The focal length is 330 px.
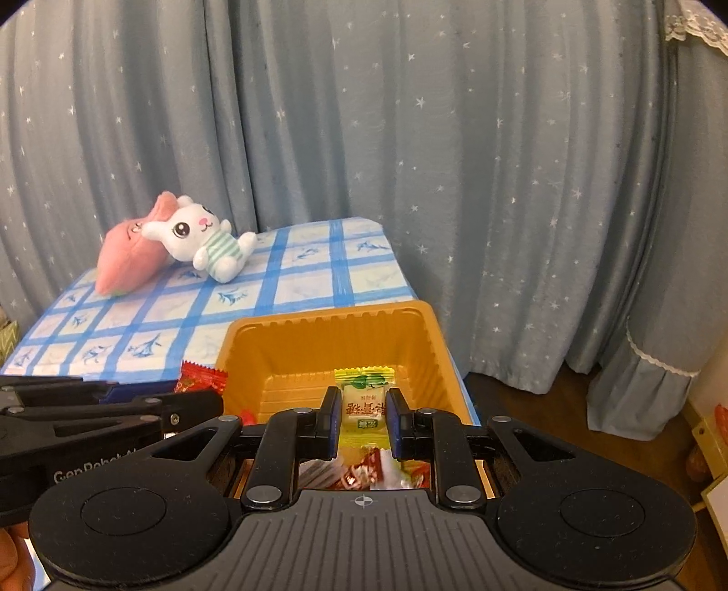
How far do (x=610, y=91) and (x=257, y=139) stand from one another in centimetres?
89.7

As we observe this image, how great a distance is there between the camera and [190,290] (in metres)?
0.55

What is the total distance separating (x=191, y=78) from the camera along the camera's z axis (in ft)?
1.66

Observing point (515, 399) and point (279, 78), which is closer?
point (279, 78)

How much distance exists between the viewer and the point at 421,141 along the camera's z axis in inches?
27.42

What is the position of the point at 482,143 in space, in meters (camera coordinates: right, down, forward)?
(0.303, -0.430, 0.744)

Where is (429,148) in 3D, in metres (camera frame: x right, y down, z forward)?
(0.152, -0.378, 0.704)

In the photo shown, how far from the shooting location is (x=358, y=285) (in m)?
0.51

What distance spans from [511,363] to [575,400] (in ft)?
1.10

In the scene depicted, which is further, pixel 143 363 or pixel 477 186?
pixel 477 186

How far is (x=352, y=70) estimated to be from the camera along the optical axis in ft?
1.98

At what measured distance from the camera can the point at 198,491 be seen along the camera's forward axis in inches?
2.11

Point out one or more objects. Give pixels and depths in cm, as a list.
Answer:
- yellow-green candy packet (362, 400): 13.6 cm
- floor (546, 400): 116.1 cm

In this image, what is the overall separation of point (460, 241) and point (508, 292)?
301 millimetres

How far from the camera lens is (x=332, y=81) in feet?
2.04

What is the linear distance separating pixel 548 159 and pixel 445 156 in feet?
1.03

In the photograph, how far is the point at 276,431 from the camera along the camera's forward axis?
82 millimetres

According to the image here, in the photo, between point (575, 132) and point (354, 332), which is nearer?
point (354, 332)
